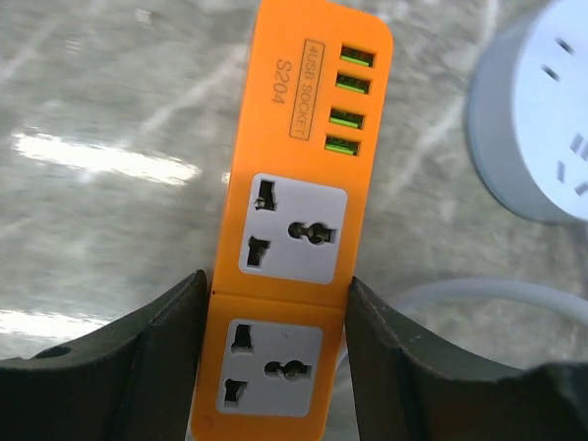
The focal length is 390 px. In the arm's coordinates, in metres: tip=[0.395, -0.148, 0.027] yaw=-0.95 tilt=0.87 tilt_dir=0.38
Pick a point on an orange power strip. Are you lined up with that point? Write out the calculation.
Orange power strip: pixel (296, 148)
Spot straight below the gripper: (277, 284)
Gap right in the image: about 0.001 m
Gap up in the image: about 0.048 m
Image right, in the arm's axes = (cos(yaw), sin(yaw)) = (cos(-0.95), sin(-0.95)) = (0.582, -0.813)
Image up, in the arm's axes = (-sin(yaw), cos(yaw)) = (0.813, 0.582)
Move = gap right * image right + gap up * image up = 0.001 * (0.582, -0.813) + 0.048 * (0.813, 0.582) = (0.040, 0.027) m
Goal = tip + move = (0.395, -0.148) + (0.040, 0.027) = (0.435, -0.121) m
Distance to move = sqrt(0.040^2 + 0.027^2) = 0.048 m
Lined up (within 0.02 m)? 0.048 >= 0.02, so no
